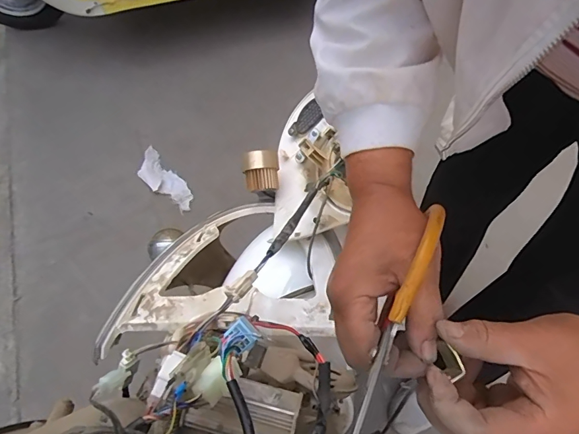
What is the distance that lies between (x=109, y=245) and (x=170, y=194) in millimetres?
231

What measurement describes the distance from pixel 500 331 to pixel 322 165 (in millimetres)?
455

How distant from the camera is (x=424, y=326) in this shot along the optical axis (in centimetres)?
25.2

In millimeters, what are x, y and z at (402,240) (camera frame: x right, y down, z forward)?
(72, 15, 261)

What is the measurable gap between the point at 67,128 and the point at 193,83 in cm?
47.0

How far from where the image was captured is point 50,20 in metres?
1.79

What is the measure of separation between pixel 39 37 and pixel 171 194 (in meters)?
1.12

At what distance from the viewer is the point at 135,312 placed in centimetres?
48.4

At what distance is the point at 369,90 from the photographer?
0.29 m

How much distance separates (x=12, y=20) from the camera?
1744 millimetres

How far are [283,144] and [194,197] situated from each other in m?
0.63

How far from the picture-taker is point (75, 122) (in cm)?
147.5

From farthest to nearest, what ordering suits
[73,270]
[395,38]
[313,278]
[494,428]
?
[73,270] → [313,278] → [395,38] → [494,428]

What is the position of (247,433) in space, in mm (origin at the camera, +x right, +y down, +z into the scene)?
(-24, 125, 235)

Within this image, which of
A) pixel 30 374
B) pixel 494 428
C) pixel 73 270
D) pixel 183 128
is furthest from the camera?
pixel 183 128

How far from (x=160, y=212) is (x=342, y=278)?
41.85 inches

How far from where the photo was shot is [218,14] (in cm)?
149.6

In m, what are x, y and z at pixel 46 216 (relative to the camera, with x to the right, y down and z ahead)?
(-0.734, -0.003, 1.252)

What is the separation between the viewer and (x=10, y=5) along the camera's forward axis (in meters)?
1.66

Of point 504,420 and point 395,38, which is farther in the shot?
point 395,38

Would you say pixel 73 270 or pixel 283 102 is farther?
pixel 283 102

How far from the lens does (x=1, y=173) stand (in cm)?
135.4

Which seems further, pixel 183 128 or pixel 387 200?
pixel 183 128
